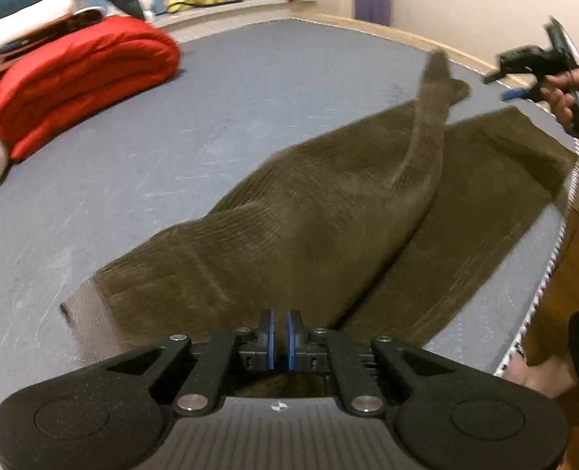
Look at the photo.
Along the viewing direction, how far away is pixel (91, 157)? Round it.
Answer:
0.49 m
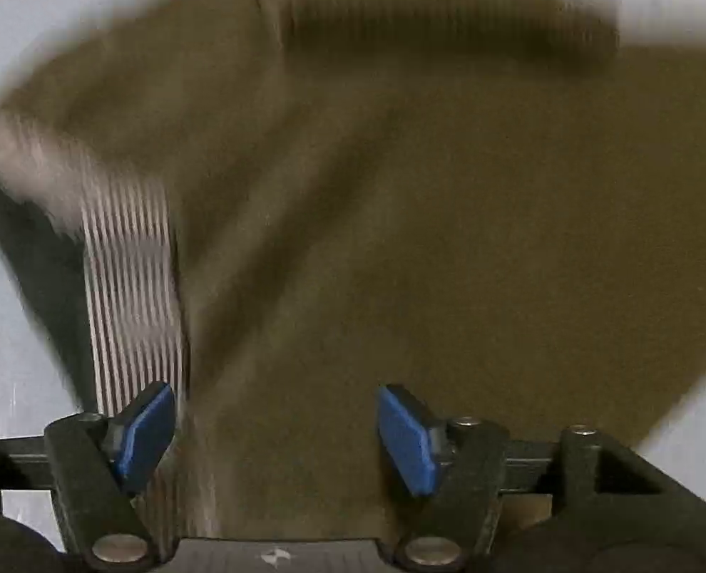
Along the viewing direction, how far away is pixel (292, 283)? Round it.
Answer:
0.22 m
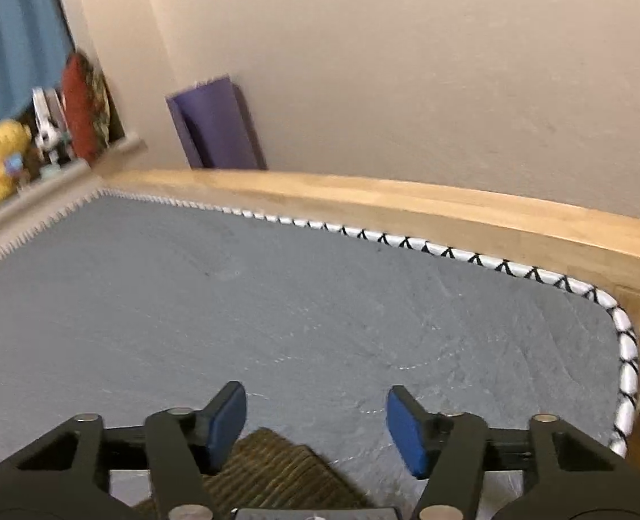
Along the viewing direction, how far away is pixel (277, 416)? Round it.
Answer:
0.30 m
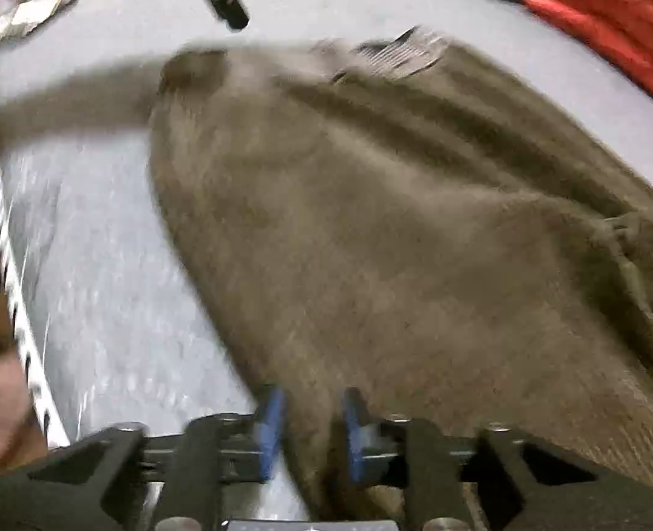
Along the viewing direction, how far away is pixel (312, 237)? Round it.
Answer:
0.26 m
